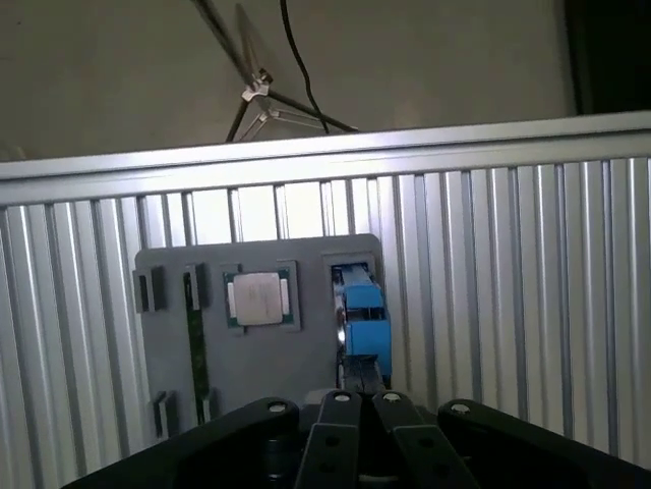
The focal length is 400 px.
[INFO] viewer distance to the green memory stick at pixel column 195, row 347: 327 millimeters
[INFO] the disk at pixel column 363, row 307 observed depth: 202 millimeters
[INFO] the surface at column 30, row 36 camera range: 1118 millimeters
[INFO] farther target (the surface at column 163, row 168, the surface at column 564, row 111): the surface at column 564, row 111
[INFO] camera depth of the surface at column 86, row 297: 343 millimeters
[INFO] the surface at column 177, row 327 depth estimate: 337 millimeters
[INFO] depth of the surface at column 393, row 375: 347 millimeters
